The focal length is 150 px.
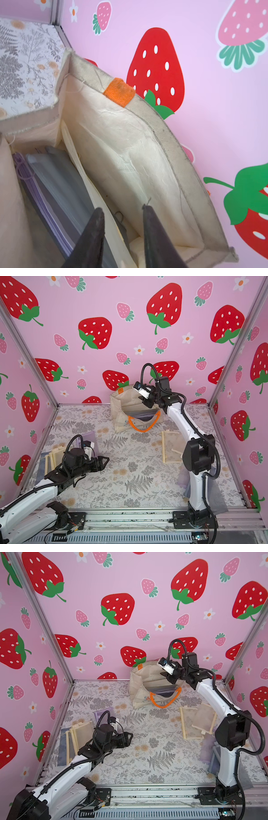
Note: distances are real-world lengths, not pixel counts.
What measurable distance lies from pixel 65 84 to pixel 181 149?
184mm

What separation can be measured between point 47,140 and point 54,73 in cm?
32.2

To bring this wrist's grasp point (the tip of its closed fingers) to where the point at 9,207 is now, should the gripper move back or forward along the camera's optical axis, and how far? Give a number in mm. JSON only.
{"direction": "forward", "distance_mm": 52}

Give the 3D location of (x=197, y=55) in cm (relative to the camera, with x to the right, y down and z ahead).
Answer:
(11.2, -13.1, 27.5)

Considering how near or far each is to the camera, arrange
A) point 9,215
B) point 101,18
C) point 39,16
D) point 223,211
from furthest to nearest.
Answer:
point 39,16
point 101,18
point 223,211
point 9,215

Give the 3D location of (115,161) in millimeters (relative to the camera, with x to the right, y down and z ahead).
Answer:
(-41, 55, 324)

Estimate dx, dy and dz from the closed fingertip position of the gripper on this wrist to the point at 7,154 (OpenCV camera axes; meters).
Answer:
(-0.127, -0.029, 0.054)

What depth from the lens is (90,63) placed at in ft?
0.64

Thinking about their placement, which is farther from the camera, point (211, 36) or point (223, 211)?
point (223, 211)

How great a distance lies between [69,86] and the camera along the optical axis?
207mm

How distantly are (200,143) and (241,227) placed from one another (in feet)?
0.52

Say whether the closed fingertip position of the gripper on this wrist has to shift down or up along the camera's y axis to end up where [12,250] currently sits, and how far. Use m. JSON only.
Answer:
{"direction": "down", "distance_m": 0.064}

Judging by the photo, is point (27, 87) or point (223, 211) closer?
point (223, 211)

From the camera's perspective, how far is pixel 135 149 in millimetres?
282

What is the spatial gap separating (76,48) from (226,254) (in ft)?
2.14

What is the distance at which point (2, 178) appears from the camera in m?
0.14

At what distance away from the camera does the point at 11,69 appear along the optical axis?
0.38 meters

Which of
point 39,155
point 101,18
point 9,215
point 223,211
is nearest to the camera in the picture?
point 9,215

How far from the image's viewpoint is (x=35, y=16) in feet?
1.75

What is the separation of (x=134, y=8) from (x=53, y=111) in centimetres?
31.9

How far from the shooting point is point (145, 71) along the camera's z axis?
1.178 feet

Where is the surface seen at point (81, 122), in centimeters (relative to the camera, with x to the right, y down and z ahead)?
(-10.3, -2.1, 28.7)

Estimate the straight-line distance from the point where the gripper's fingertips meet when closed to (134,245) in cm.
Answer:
27.1

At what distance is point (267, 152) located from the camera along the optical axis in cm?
24.2

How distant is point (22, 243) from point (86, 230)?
0.523ft

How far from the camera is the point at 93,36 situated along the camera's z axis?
46.3 cm

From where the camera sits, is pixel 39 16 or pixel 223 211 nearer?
pixel 223 211
